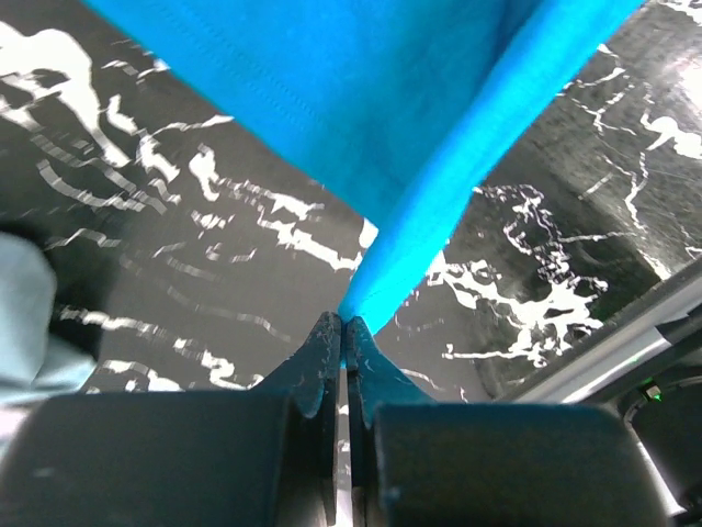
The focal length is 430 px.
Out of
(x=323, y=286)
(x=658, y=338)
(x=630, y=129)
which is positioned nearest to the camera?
(x=630, y=129)

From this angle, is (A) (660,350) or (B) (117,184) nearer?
(B) (117,184)

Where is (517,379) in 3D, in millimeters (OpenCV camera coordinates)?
(107, 73, 277)

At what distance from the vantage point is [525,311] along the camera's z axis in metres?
0.236

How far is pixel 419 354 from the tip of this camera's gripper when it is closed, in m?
0.119

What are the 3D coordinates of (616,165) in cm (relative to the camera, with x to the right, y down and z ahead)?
(11.3, -4.4, 18.1)

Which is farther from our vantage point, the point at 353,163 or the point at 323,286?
the point at 323,286

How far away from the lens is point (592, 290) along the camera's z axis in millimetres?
228

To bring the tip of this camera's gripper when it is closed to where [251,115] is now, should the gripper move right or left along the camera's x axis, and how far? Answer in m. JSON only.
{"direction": "left", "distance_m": 0.036}

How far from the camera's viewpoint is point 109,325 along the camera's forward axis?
231 mm

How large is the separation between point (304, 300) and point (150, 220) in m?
0.083

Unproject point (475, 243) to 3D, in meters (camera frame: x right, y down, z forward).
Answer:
(0.059, -0.012, 0.205)

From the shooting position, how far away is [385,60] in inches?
5.85

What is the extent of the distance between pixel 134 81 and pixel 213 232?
68 millimetres

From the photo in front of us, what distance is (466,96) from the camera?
15.3 cm

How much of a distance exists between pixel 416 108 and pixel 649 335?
211mm

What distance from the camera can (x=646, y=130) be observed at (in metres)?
0.171

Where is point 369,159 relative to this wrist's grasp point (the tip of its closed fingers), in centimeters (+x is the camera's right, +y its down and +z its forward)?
(0.9, -6.3, 2.3)

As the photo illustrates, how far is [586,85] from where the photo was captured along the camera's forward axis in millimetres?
159

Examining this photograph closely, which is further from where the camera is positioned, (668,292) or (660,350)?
(660,350)

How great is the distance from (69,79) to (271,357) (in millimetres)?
167

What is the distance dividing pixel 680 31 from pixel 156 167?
201 millimetres

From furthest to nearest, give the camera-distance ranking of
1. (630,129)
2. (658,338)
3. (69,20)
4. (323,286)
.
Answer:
1. (658,338)
2. (323,286)
3. (630,129)
4. (69,20)

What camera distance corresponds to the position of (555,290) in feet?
0.744

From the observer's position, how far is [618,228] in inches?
7.98

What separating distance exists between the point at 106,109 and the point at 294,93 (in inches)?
2.80

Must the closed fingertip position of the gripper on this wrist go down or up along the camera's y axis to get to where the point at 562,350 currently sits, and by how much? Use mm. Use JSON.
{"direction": "down", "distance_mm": 32}
